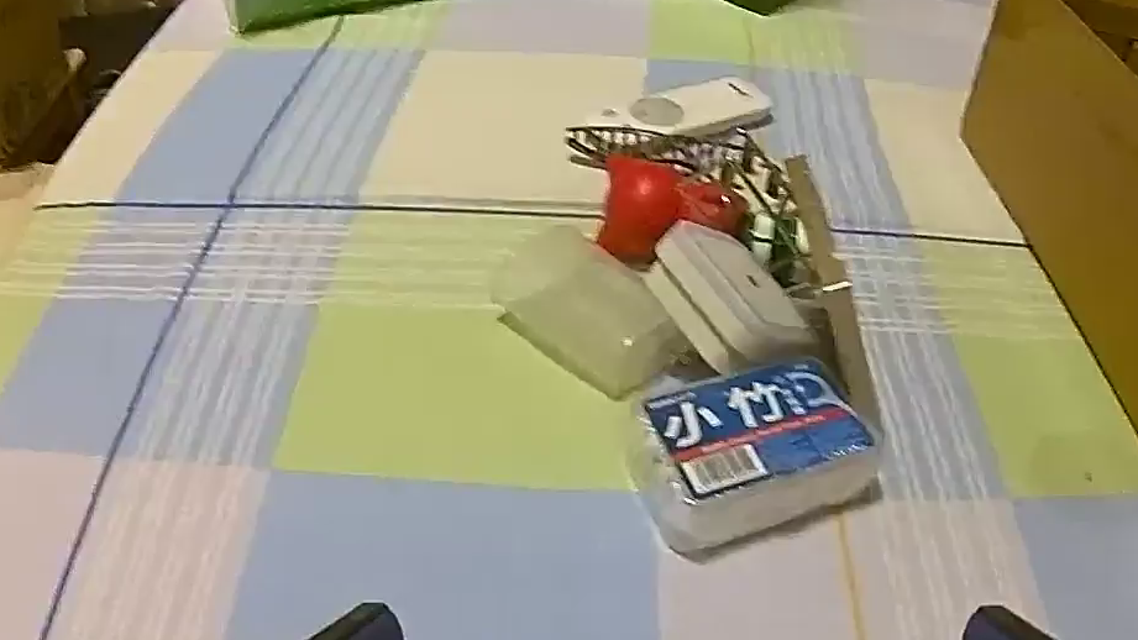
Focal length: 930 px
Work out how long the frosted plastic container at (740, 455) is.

8.5 cm

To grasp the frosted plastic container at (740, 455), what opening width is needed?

5.9 cm

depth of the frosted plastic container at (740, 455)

32.3 cm

